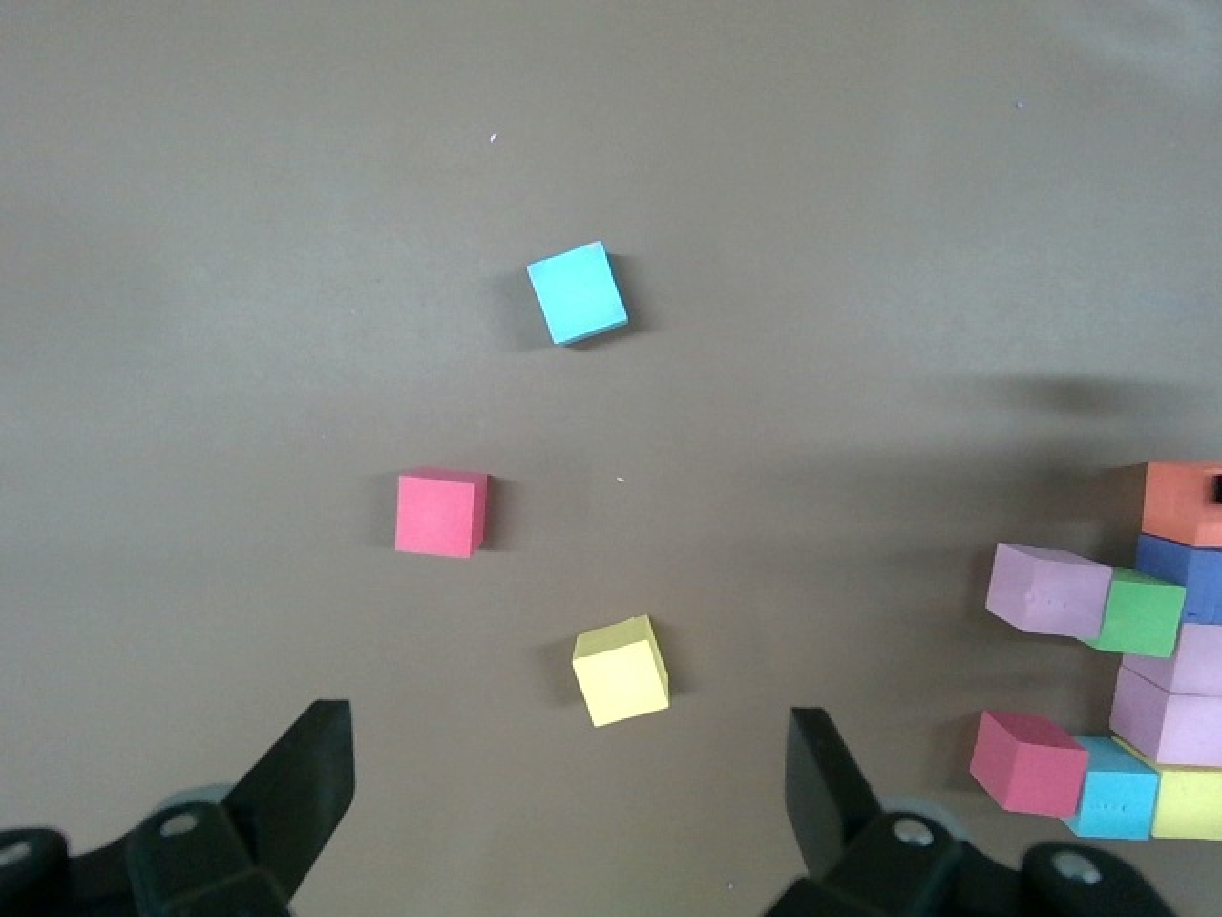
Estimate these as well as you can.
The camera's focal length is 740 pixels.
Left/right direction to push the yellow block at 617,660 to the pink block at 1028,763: right.
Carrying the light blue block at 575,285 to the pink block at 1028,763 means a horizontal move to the right in the frame.
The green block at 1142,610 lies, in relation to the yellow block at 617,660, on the right side of it in the image.
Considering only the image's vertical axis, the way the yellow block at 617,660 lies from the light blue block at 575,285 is down.
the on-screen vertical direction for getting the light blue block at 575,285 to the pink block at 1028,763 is down
